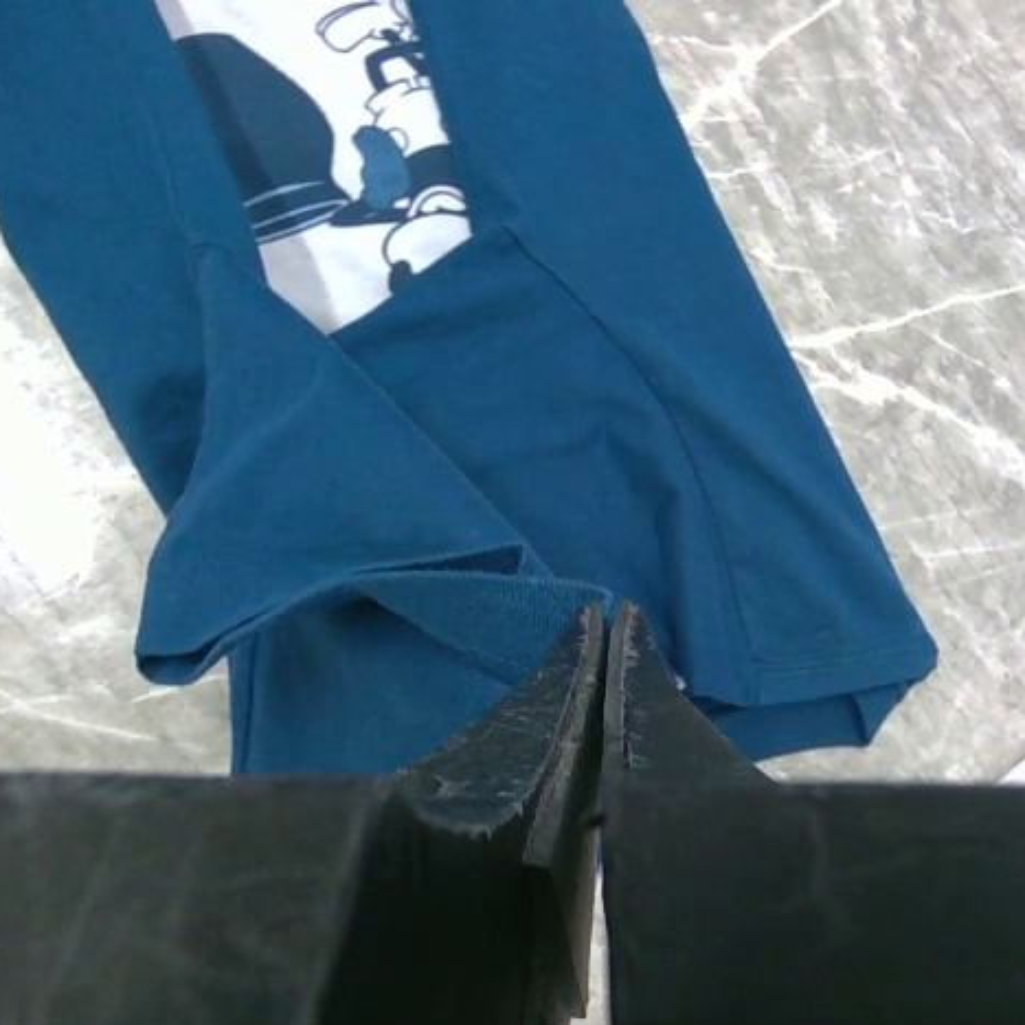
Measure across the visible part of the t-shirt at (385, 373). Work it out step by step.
Physical span ~ 24.0 cm
Opposite edges: (135, 459), (738, 253)
Span in pixels = sqrt((738 - 135)**2 + (459 - 253)**2) = 637 px
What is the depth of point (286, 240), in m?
0.311
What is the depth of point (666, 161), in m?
0.351
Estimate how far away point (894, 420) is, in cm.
38.2
